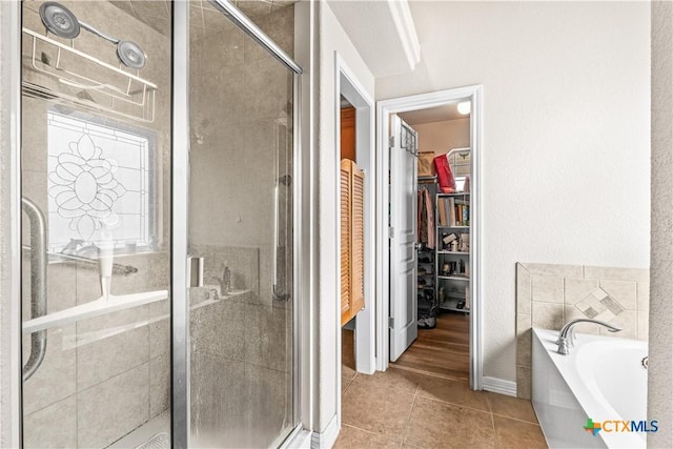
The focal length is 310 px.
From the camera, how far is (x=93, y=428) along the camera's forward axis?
1305mm

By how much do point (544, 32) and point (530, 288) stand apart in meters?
1.68

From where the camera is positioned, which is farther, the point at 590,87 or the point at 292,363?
the point at 590,87

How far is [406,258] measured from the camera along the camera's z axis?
2771mm

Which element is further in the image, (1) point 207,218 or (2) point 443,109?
(2) point 443,109

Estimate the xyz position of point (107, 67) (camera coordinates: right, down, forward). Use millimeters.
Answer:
(-888, -608, 1192)

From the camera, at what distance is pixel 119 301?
1.18 m

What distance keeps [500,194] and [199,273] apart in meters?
1.94

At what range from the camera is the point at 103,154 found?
1.06 m

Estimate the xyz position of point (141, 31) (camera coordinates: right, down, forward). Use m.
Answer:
(-0.74, -0.73, 1.16)

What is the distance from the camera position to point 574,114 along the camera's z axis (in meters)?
1.93

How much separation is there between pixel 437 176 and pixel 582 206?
6.04ft

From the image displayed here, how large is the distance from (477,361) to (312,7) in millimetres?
2382

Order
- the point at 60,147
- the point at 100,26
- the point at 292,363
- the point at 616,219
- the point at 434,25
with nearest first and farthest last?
the point at 60,147
the point at 100,26
the point at 292,363
the point at 616,219
the point at 434,25

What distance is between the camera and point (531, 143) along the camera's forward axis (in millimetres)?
2020

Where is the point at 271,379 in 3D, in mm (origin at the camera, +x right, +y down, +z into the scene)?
(-301, 720, 1431)

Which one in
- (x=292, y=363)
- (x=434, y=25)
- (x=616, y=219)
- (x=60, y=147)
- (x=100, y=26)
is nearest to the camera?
(x=60, y=147)

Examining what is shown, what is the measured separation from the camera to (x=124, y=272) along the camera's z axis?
1.15 m

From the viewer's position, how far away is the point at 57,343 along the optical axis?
103 cm

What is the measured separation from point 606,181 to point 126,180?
2.51m

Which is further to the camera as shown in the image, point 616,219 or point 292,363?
point 616,219

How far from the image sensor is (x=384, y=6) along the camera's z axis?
1.62 m

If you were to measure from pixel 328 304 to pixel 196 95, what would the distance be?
114 centimetres
